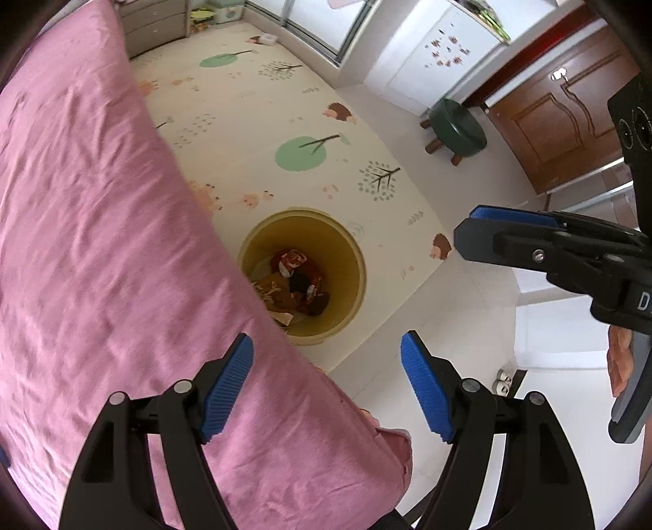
What is the range offset of the surface at (347, 287) behind the surface at (198, 316)?
0.399 meters.
What's the z-distance of the surface at (256, 297) from the camera?
0.256 meters.
Camera distance of the surface at (194, 349)?
0.202 meters.
